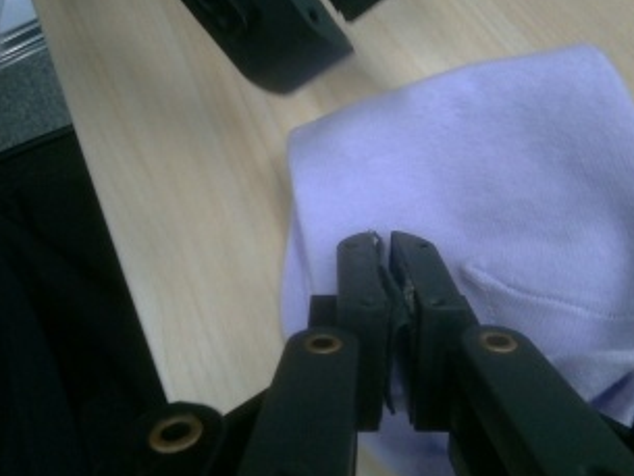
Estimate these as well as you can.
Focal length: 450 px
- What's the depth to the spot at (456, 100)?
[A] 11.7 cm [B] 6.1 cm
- A
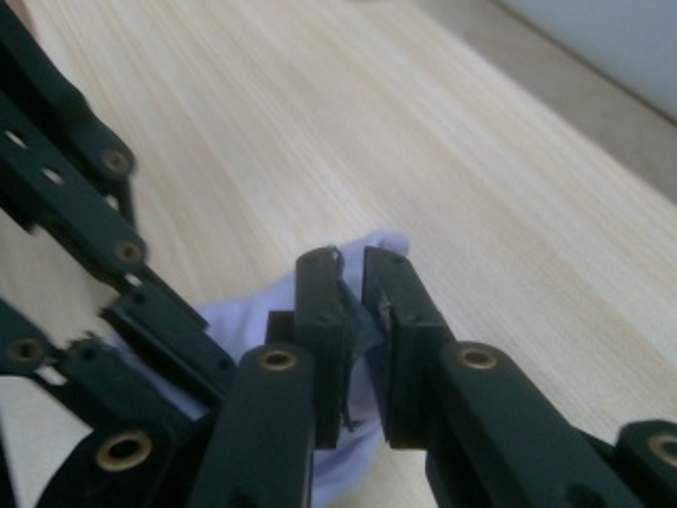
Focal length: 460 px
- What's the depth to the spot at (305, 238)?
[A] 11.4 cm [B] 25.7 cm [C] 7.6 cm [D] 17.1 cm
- D
